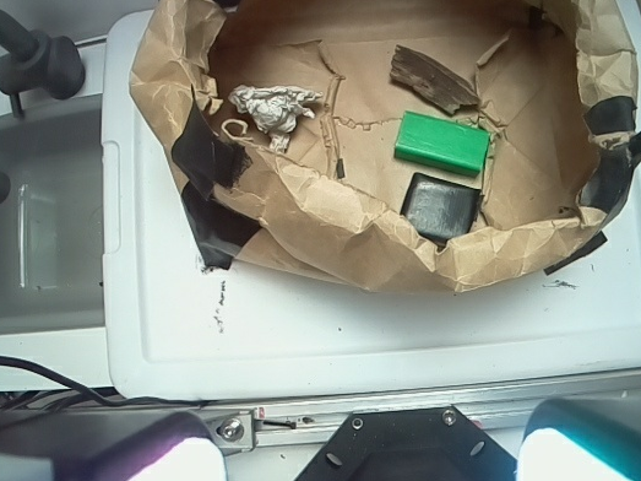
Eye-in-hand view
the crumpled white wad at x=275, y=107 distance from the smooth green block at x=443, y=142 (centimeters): 11.5
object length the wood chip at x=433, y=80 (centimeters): 6.9
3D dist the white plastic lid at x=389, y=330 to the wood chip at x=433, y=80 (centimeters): 17.7
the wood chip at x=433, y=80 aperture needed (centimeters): 2.6
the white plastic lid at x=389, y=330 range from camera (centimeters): 28.5
